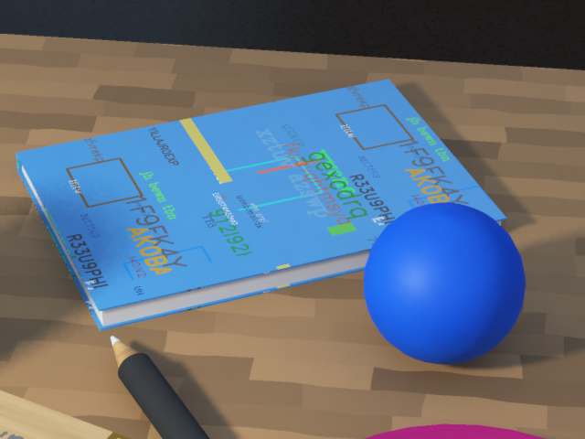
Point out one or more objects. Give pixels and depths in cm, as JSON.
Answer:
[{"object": "book", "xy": [239, 198], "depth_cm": 97.6}]

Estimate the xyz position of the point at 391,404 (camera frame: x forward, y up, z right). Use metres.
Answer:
(0.868, -0.081, 0.043)

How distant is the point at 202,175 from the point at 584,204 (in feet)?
0.629

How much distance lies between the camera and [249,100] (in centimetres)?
107.6

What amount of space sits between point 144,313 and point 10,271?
0.246 ft

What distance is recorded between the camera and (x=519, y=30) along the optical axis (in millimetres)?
3030

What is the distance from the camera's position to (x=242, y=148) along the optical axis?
1.013 meters

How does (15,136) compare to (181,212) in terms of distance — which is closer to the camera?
(181,212)

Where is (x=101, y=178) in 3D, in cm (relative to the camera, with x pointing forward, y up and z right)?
(98.9, 2.0, -9.5)

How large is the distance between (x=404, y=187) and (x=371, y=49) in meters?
2.006

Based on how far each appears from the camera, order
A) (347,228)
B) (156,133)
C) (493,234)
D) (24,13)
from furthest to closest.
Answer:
1. (24,13)
2. (156,133)
3. (347,228)
4. (493,234)

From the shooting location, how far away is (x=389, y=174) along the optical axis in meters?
0.996

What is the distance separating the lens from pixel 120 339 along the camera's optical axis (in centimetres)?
90.3

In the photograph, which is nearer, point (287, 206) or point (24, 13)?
point (287, 206)

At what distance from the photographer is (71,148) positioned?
3.318 feet

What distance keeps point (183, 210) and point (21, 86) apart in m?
0.165

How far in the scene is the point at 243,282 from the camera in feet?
3.041

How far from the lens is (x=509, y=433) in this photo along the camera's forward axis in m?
0.823
